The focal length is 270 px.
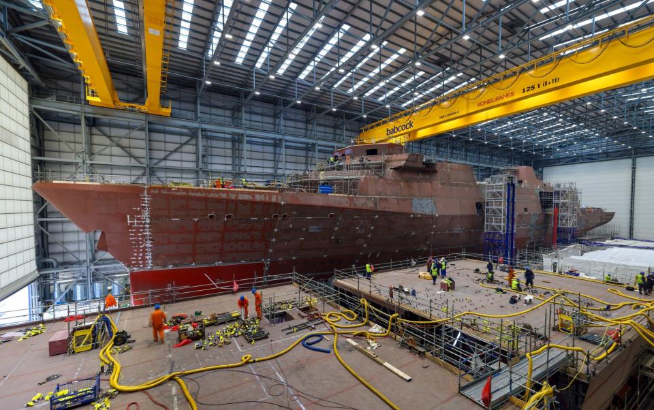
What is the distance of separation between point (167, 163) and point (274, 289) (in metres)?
17.4

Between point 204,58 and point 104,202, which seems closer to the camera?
point 104,202

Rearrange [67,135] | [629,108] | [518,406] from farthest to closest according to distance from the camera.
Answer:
1. [629,108]
2. [67,135]
3. [518,406]

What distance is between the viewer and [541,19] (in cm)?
1569

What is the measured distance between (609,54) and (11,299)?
1316 inches

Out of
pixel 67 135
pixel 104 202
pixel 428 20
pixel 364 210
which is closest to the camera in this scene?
pixel 104 202

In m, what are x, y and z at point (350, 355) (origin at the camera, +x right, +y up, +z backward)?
(0.54, -3.43, -6.23)

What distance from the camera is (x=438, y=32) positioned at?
16.6m

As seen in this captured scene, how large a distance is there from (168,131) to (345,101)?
581 inches

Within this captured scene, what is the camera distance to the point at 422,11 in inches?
518

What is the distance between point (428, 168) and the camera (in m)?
16.4

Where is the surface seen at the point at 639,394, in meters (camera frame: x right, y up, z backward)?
(10.23, -6.22, -8.95)

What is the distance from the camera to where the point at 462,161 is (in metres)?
39.4

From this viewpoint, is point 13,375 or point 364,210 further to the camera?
point 364,210

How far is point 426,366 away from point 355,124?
2944 cm

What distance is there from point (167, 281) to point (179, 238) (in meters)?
1.97

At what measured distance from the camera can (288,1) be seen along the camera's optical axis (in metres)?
13.7

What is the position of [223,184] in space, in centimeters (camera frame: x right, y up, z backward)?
(-444, 89, -1168)

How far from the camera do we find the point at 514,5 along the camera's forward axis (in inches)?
505

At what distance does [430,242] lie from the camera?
55.1ft

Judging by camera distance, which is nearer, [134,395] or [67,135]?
[134,395]

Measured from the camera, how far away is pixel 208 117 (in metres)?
24.4

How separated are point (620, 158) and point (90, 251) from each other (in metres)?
61.0
